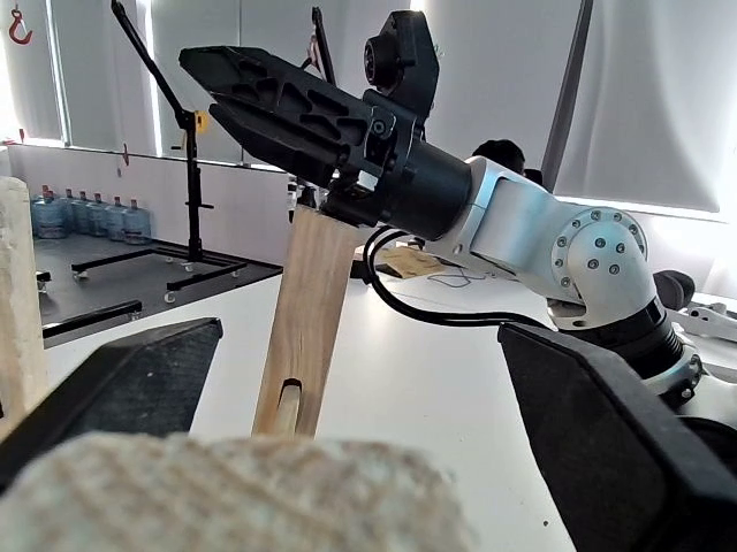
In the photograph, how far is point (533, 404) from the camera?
0.080 m

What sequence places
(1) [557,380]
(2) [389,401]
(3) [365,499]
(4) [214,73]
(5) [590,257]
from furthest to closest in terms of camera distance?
(2) [389,401] > (5) [590,257] > (4) [214,73] > (1) [557,380] > (3) [365,499]

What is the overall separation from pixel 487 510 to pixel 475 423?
0.110 m

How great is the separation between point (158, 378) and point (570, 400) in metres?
0.080

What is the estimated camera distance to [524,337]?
0.283 ft

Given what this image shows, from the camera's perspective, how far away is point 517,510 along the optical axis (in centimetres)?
29.9

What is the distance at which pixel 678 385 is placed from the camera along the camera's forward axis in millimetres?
223

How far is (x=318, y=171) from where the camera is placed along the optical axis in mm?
162

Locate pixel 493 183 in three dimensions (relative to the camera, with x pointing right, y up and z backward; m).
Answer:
(0.066, 0.062, -0.185)

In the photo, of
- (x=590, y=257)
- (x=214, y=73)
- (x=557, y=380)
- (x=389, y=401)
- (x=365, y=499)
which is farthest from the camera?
(x=389, y=401)

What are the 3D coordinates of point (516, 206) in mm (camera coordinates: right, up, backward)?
(79, 51, -188)

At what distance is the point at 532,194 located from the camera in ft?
0.628

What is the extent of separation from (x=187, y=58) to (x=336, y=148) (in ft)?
0.220

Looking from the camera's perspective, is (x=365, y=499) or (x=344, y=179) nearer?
(x=365, y=499)

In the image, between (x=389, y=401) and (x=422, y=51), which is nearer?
(x=422, y=51)

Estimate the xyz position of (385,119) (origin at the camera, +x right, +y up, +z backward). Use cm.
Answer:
(0.7, 8.5, -16.3)

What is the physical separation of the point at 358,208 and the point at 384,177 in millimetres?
19

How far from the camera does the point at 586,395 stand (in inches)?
2.46

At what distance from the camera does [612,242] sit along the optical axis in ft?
0.629

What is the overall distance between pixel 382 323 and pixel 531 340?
541 millimetres

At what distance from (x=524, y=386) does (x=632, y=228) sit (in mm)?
167

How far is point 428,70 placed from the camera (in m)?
0.168

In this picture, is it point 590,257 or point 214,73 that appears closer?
point 214,73
